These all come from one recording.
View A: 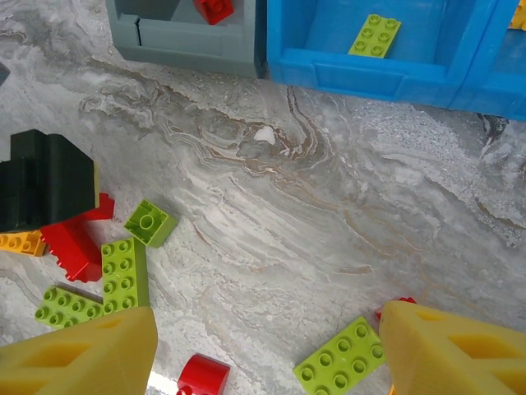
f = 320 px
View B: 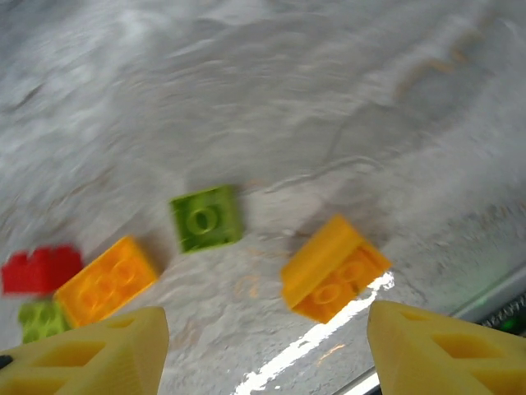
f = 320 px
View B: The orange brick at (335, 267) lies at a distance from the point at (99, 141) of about 166 mm.
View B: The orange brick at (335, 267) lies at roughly 148 mm from the camera.
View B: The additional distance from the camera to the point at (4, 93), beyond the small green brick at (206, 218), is 48 mm.
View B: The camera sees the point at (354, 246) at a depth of 144 mm.
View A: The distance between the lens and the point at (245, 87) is 331 mm.
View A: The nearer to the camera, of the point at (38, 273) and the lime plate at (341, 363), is the lime plate at (341, 363).
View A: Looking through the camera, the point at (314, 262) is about 265 mm away.
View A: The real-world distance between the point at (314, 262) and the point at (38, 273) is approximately 263 mm.
